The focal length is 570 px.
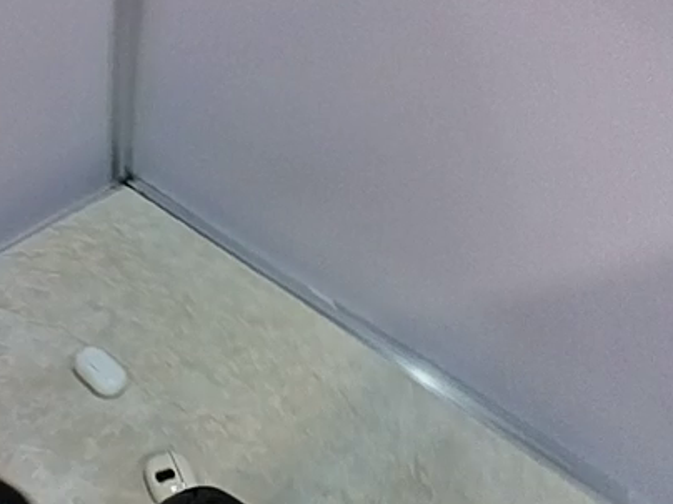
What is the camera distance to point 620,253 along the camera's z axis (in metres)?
0.528

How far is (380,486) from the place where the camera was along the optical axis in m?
0.565

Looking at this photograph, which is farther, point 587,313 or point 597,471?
point 597,471

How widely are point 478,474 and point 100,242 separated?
57.2 centimetres

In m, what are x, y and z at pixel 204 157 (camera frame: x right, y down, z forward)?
(-0.183, -0.134, 0.773)

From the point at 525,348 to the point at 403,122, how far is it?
0.294 metres

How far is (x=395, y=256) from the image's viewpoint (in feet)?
2.239

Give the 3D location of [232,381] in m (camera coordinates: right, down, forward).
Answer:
(-0.115, 0.146, 0.619)

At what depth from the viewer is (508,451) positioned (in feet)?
2.098

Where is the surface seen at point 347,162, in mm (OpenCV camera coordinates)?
(13, -104, 656)

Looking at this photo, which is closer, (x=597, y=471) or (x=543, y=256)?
(x=543, y=256)

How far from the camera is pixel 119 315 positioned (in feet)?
2.121

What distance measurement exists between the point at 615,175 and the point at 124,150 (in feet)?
2.305

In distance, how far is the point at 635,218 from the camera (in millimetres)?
505

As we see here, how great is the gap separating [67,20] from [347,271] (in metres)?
0.494

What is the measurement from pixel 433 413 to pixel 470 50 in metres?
0.409

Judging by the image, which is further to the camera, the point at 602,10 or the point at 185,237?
the point at 185,237

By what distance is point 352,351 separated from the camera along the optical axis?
70.0cm

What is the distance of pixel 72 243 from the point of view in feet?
2.342

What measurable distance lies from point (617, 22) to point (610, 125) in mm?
95

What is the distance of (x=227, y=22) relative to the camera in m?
0.647

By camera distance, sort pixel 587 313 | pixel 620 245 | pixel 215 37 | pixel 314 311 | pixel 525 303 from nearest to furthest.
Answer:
pixel 620 245 → pixel 587 313 → pixel 525 303 → pixel 215 37 → pixel 314 311

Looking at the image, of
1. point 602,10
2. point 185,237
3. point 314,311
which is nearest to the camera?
point 602,10
